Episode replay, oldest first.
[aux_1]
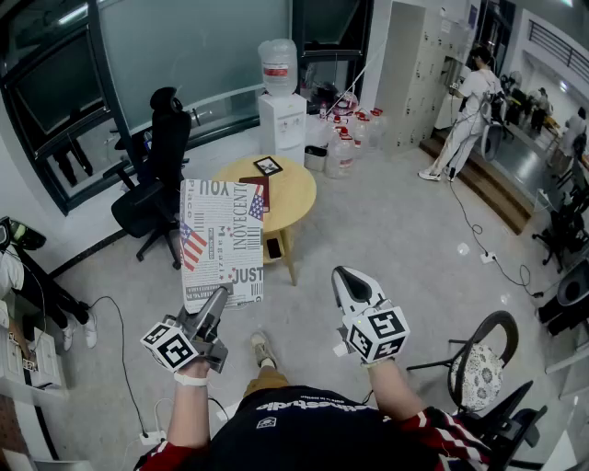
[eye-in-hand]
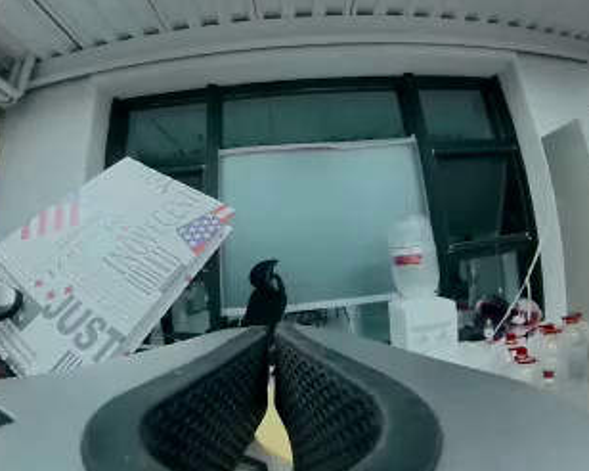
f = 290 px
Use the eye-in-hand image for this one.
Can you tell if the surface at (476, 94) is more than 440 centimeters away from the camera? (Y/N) N
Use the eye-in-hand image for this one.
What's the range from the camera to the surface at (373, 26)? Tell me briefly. About 181 centimeters from the camera.
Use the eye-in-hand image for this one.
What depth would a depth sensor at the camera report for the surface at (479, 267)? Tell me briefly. Estimated at 241 centimeters.
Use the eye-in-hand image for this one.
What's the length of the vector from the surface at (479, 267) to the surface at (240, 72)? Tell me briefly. Best guess: 263 centimeters.
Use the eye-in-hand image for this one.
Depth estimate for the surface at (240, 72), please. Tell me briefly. 199 centimeters.
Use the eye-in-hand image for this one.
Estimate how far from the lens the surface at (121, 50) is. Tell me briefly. 177 centimeters, roughly.
